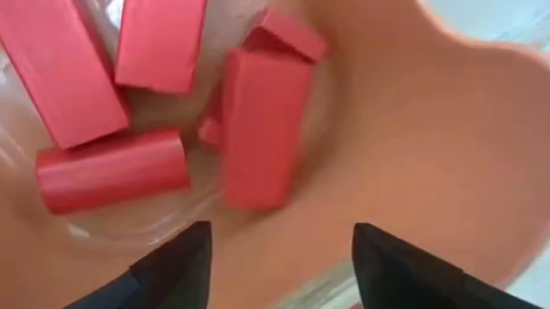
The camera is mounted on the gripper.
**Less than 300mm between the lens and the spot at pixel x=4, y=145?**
yes

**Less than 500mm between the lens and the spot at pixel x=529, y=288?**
yes

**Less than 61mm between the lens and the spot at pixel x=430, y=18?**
no

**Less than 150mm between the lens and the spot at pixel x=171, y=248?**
yes

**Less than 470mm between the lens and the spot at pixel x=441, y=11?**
yes

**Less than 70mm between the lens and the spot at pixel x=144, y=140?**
no

